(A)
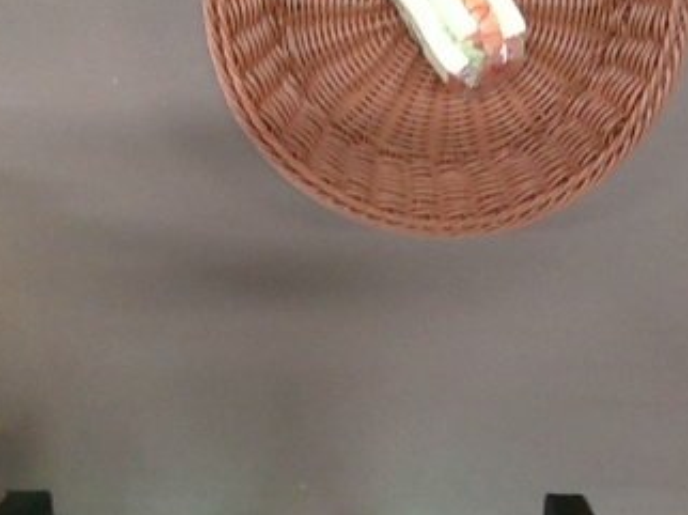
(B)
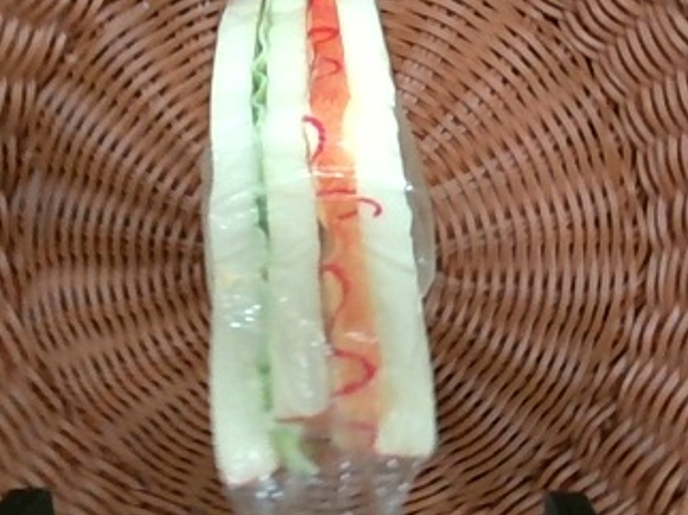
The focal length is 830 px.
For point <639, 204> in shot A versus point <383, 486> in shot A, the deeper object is point <383, 486> in shot A.
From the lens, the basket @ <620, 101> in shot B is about 0.269 m away.
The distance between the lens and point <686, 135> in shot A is 0.558 m.
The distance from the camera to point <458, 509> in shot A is 0.692 m.
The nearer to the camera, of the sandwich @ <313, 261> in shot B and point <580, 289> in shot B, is the sandwich @ <313, 261> in shot B.
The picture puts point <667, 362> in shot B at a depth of 0.270 m.
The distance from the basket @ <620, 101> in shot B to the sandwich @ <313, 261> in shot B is 0.135 m.
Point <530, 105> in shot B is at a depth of 0.270 m.
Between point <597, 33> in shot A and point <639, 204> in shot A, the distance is 0.128 m.
